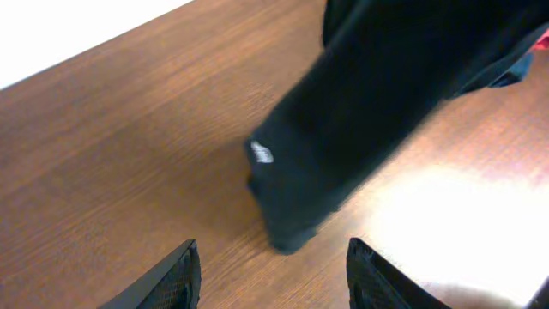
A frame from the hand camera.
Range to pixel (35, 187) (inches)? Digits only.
14.6
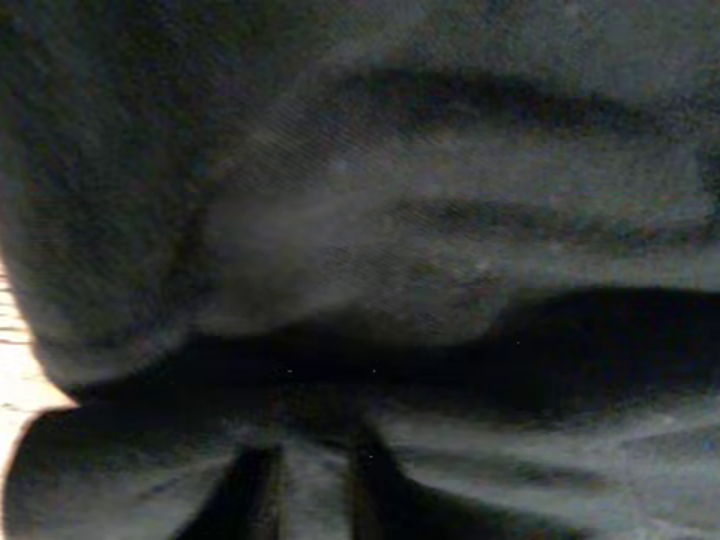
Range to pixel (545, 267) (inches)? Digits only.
3.7
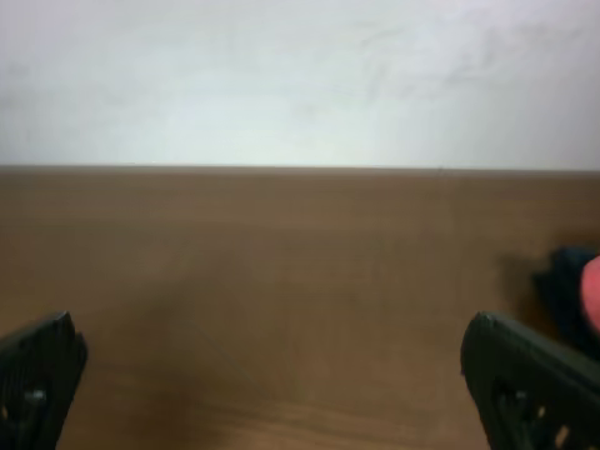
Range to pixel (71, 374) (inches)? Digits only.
3.5
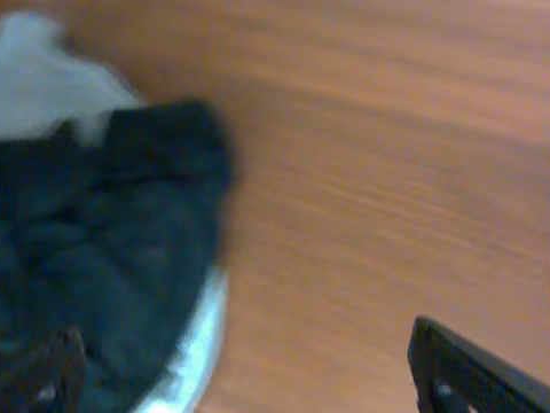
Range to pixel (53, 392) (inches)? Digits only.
3.1
